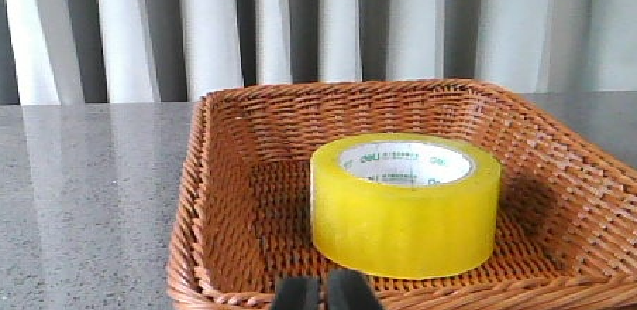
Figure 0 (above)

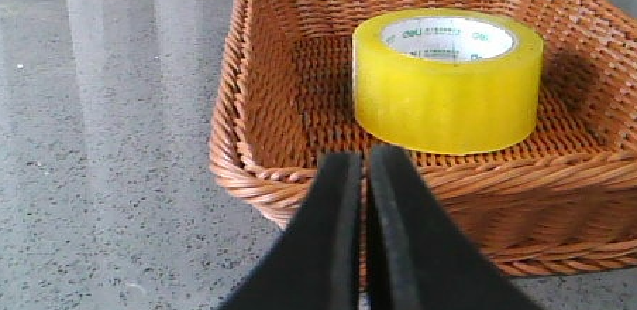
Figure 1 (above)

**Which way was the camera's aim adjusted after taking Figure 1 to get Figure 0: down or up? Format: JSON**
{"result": "up"}

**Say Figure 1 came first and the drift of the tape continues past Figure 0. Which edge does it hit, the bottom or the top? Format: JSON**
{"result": "the bottom"}

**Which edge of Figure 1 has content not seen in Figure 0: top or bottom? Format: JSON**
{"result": "bottom"}

